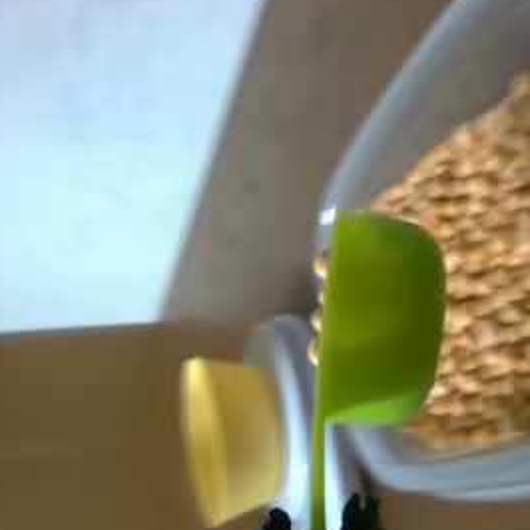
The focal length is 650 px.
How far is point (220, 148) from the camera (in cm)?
68.6
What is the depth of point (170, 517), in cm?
118.5
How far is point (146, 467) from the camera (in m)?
1.196
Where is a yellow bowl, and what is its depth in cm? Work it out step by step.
Pixel: (234, 431)
Opposite edges: (225, 363), (242, 512)
Size in the image = sqrt((242 - 225)^2 + (512 - 363)^2) = 150 px
Physical size: about 9.8 cm
Distance from the camera = focal length * physical size / size in the image = 650 * 9.8 / 150 = 42.5 cm
